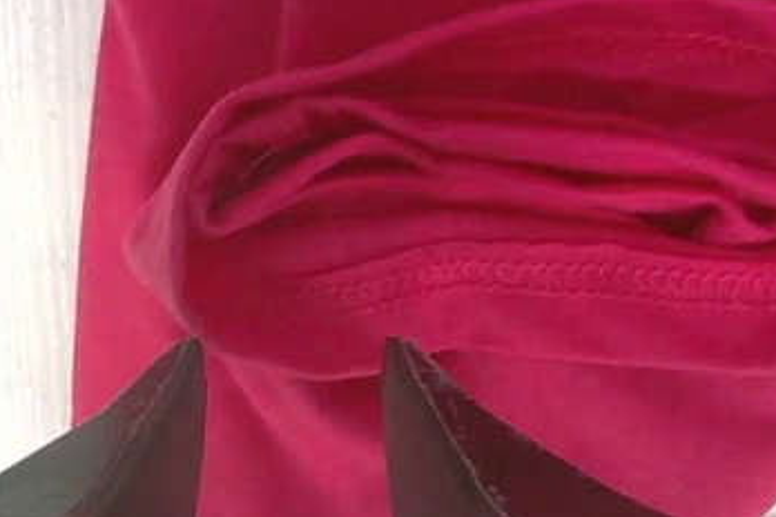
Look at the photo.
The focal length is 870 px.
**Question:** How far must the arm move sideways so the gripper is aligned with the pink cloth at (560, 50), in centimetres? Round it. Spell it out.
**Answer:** right by five centimetres

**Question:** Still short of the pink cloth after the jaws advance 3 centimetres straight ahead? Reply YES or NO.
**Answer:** YES

